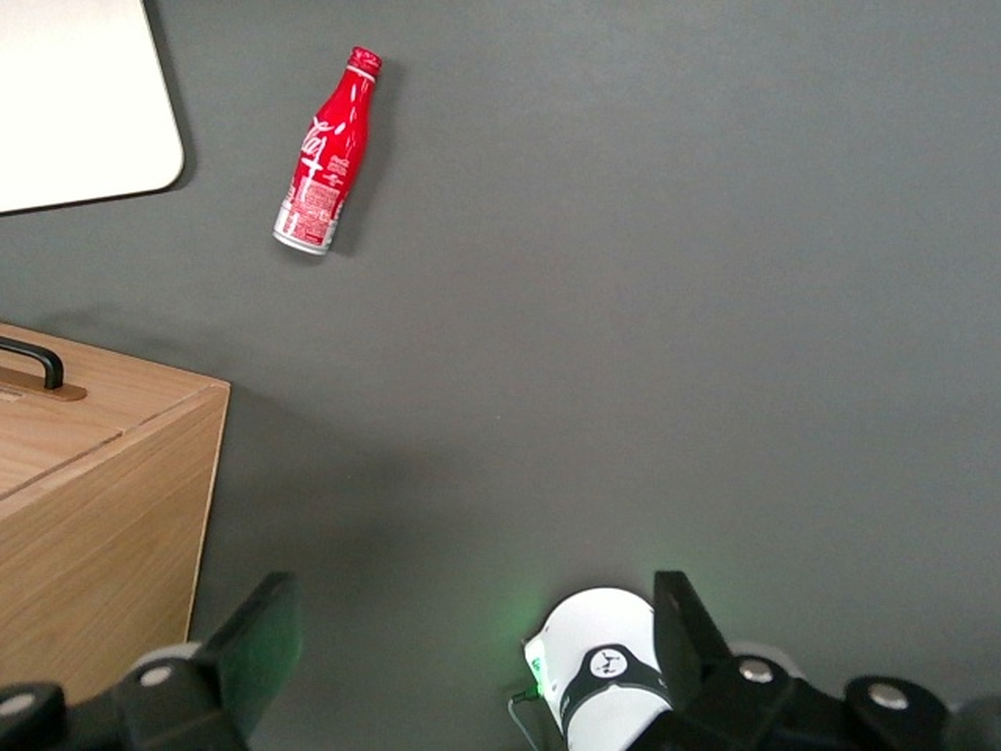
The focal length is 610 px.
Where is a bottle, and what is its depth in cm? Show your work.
Position in the image: (327, 152)
Opposite edges: (299, 249), (367, 51)
Size in the image = √((367 - 299)² + (249 - 51)²) = 209 px
Actual size ≈ 18.4 cm
Distance = focal length × actual size / size in the image = 610 × 18.4 / 209 = 53.7 cm
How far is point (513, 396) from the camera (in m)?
0.647
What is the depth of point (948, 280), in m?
0.628
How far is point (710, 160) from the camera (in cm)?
59.3
